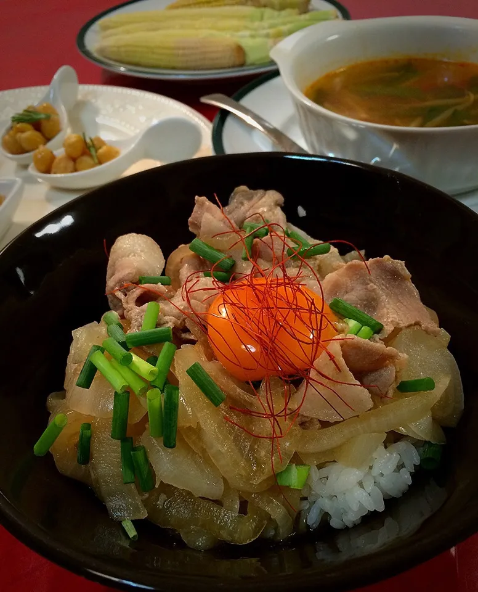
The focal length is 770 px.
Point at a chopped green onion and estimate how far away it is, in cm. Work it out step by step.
Pixel: (170, 415)
Edge pixels: (169, 448), (172, 385)
Apparent size = sqrt((172 - 169)**2 + (448 - 385)**2) = 63 px
Actual size ~ 2.0 cm
Depth = focal length * actual size / apparent size = 770 * 2.0 / 63 = 24.4 cm
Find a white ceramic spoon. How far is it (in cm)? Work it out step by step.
Pixel: (133, 150)
Edge pixels: (45, 182), (199, 129)
Apparent size = sqrt((199 - 45)**2 + (182 - 129)**2) = 163 px
Actual size ~ 9.4 cm
Depth = focal length * actual size / apparent size = 770 * 9.4 / 163 = 44.4 cm
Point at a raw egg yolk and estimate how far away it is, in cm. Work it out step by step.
Pixel: (268, 327)
Edge pixels: (208, 332), (332, 325)
Apparent size = sqrt((332 - 208)**2 + (332 - 325)**2) = 124 px
Actual size ~ 4.4 cm
Depth = focal length * actual size / apparent size = 770 * 4.4 / 124 = 27.3 cm
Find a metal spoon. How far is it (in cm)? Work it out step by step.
Pixel: (254, 122)
Edge pixels: (206, 95), (309, 153)
Apparent size = sqrt((309 - 206)**2 + (153 - 95)**2) = 118 px
Actual size ~ 5.9 cm
Depth = focal length * actual size / apparent size = 770 * 5.9 / 118 = 38.5 cm
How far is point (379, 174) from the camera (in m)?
0.305
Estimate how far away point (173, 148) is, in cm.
44.7
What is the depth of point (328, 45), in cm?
39.1
